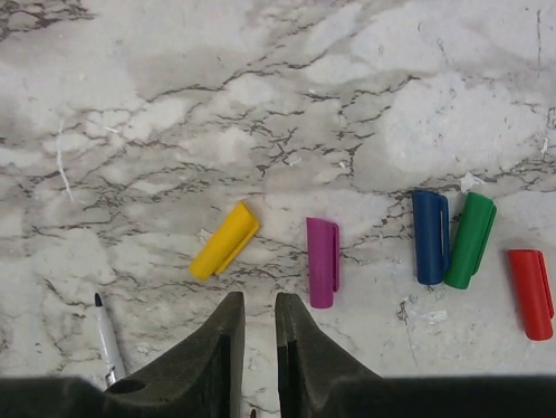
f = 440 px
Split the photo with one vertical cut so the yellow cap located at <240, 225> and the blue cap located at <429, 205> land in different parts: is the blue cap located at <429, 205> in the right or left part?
Right
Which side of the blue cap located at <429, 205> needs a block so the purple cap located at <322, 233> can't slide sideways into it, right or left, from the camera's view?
Left
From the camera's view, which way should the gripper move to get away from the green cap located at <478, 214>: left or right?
Left
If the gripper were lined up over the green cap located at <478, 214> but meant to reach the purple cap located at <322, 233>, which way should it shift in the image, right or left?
Left
